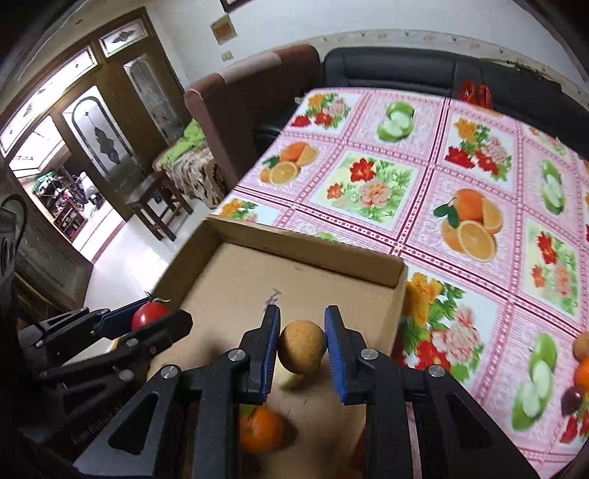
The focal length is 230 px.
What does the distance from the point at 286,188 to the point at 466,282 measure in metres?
0.223

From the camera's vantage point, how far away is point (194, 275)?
225 millimetres

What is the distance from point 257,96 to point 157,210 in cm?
158.3

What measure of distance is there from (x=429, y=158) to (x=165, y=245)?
1922mm

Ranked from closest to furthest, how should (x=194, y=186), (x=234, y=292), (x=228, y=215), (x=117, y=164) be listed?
(x=234, y=292)
(x=228, y=215)
(x=194, y=186)
(x=117, y=164)

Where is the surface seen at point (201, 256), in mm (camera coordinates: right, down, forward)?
(-108, 3, 231)

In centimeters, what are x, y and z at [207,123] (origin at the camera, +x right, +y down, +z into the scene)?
(-47.8, -66.8, 95.1)

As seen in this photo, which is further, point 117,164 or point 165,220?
point 117,164

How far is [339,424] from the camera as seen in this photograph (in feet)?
0.400

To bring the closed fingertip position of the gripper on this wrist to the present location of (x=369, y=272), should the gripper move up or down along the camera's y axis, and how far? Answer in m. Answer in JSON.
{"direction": "up", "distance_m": 0.022}

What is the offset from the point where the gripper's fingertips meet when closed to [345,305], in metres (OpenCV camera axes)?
(0.034, 0.004, 0.044)

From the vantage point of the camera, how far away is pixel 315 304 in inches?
7.06

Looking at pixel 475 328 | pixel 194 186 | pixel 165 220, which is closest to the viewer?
pixel 475 328

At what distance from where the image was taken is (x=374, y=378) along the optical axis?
2.51 inches

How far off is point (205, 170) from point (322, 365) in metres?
1.505

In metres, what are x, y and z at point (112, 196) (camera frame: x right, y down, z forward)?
(-2.312, -0.703, 2.006)

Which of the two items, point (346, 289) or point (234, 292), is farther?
point (234, 292)

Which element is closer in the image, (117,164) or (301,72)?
(301,72)

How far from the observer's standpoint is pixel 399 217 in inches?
8.14

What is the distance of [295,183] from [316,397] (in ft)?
0.761

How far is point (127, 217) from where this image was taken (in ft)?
7.449

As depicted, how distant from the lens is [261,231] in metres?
0.196

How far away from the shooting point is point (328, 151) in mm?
283

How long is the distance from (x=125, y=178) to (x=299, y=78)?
7.735ft

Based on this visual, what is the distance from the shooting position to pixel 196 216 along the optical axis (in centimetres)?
172.6

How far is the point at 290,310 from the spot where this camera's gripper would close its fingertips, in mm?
54

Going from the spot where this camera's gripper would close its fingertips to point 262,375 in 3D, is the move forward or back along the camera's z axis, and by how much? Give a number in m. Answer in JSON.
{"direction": "back", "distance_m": 0.060}
